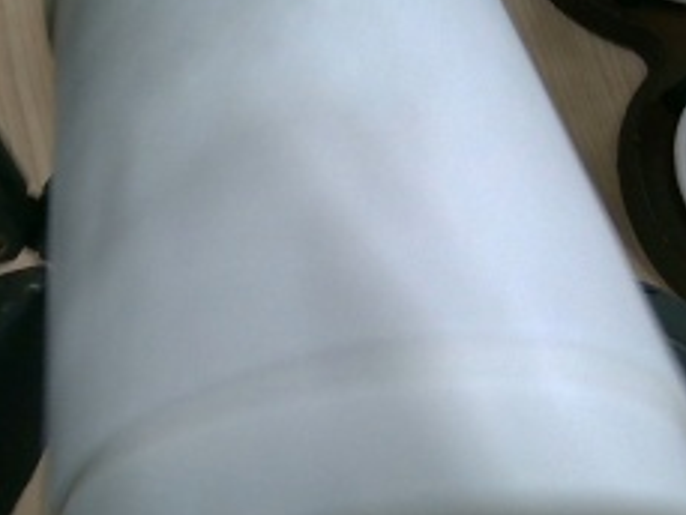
Input: Along the viewing direction, how far away is pixel (597, 121)?
A: 15 centimetres
B: 47 centimetres
C: 22 centimetres
D: 32 centimetres
Output: C
Input: Report the depth value at pixel (657, 178).
A: 14 centimetres
B: 21 centimetres
C: 10 centimetres
Output: B
Input: How far into the scene is pixel (31, 372), counting from the camera?
A: 8 centimetres
B: 15 centimetres
C: 59 centimetres
D: 30 centimetres
Output: A
Input: Would you say pixel (681, 166) sits under 9 centimetres away from the camera?
A: No
B: Yes
Output: A
Input: Report the depth value at pixel (366, 145).
A: 6 centimetres
B: 2 centimetres
C: 4 centimetres
Output: A
Input: Quick one: depth of pixel (345, 58)?
A: 6 centimetres
B: 3 centimetres
Output: A
Input: How far is pixel (310, 88) from me, looking through this camera?
A: 6 centimetres
B: 25 centimetres
C: 12 centimetres
Output: A
